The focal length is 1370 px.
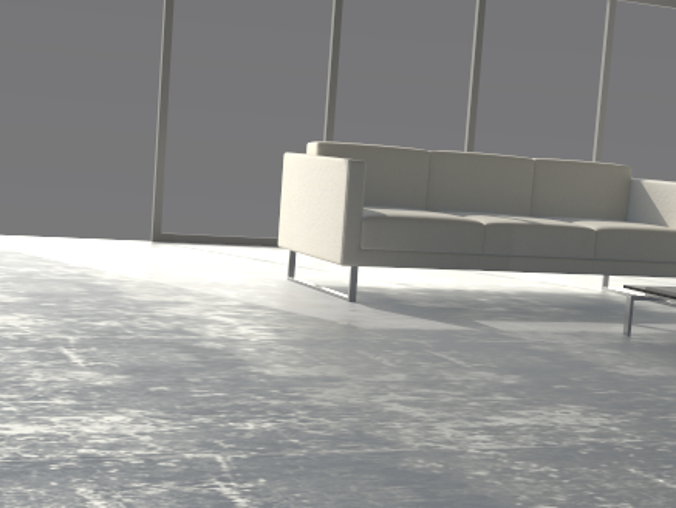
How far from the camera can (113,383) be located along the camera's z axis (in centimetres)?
357

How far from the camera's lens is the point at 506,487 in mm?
2742

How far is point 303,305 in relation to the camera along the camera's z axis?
550cm

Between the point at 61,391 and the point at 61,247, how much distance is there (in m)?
3.95

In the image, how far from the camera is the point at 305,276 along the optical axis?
668 cm

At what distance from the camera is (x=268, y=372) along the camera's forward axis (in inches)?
153

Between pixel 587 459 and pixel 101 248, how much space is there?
4.71 metres

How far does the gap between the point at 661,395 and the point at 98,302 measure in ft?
7.22

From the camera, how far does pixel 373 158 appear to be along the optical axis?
6.35 meters

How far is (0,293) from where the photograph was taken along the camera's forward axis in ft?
17.1

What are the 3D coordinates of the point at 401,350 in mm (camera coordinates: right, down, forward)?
(209, 318, 4484)

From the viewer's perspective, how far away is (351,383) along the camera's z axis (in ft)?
12.5

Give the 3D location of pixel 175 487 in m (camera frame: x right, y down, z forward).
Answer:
(-0.30, 0.44, 2.58)

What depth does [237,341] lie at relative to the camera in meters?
4.44

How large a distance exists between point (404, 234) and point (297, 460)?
9.82ft

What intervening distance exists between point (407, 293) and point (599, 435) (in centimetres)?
296

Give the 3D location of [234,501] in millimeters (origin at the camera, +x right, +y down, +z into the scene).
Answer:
(-189, 452, 2506)

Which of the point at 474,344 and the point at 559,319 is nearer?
the point at 474,344

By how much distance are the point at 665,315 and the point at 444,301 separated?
101 centimetres
